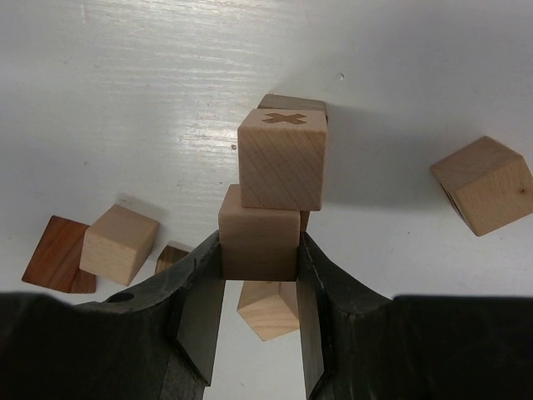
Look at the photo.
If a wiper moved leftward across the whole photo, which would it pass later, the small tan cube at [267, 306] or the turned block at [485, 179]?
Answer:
the small tan cube
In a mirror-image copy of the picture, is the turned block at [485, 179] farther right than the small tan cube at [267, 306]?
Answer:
no
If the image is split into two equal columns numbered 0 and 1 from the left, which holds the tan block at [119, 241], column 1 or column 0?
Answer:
column 0
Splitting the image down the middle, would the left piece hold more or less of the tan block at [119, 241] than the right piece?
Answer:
more
